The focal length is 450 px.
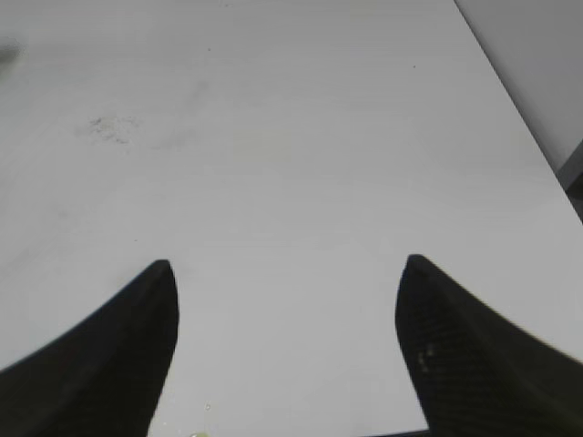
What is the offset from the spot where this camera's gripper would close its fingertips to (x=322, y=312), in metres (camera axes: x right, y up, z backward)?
(0.024, -0.059, -0.221)

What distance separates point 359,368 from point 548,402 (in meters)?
0.272

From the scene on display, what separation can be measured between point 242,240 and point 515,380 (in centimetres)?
32.1

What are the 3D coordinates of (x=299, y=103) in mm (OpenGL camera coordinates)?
(6, 105, -478)

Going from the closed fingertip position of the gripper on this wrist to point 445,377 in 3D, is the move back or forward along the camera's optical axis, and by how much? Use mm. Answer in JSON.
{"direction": "back", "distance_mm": 27}

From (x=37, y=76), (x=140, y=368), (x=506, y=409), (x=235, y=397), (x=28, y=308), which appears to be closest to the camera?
(x=506, y=409)

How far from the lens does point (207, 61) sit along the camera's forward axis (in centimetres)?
52.0

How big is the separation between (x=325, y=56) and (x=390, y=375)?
358 millimetres

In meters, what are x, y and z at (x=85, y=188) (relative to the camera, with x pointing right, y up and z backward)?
(-0.192, 0.012, -0.414)

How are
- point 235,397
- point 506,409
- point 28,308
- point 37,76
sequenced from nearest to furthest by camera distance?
1. point 506,409
2. point 235,397
3. point 28,308
4. point 37,76

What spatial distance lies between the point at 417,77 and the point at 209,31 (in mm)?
258

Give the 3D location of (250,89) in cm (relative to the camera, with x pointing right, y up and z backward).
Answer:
(-4.7, 12.3, -49.1)

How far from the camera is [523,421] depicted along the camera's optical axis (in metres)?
0.065

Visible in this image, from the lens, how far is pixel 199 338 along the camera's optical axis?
0.332 metres

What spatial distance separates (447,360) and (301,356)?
0.803 feet

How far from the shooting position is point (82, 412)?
65mm

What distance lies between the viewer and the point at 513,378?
0.226ft

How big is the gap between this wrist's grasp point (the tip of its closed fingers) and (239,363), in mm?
222

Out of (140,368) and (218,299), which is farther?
(218,299)

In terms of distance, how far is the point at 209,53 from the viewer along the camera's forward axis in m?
0.529

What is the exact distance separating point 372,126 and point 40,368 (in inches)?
16.41

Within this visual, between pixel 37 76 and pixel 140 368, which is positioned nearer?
pixel 140 368

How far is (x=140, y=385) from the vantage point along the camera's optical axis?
9.2 centimetres

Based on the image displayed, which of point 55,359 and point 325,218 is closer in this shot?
point 55,359

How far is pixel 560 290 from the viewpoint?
1.146ft

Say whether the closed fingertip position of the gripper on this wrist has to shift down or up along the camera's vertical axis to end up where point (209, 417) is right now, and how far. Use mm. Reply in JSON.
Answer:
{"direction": "down", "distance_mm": 119}

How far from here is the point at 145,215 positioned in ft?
1.299
